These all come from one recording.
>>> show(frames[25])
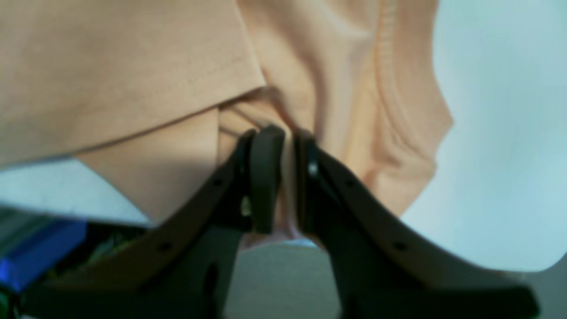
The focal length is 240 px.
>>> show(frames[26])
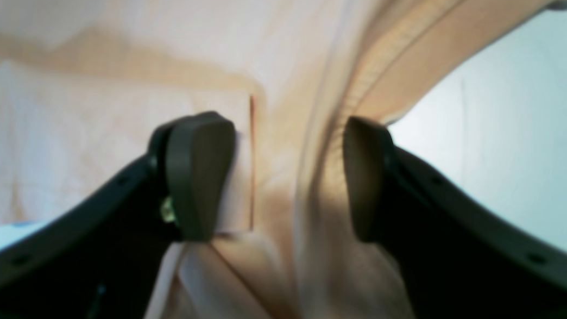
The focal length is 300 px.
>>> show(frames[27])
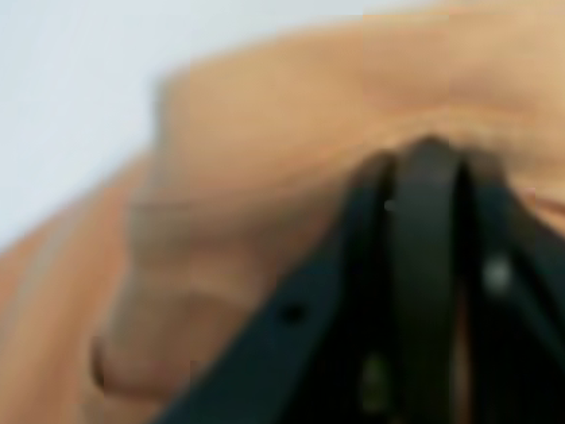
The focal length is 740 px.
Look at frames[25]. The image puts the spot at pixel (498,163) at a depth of 15.6 cm.
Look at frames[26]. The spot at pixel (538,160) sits 12.4 cm from the camera.
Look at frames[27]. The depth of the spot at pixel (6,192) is 21.4 cm.
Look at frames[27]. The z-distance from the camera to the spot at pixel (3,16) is 22.6 cm.
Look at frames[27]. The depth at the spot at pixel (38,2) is 22.1 cm.
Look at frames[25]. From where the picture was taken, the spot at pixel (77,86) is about 11.0 cm away.
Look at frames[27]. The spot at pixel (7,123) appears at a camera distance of 21.8 cm.
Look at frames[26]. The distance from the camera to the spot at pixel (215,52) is 13.1 cm.
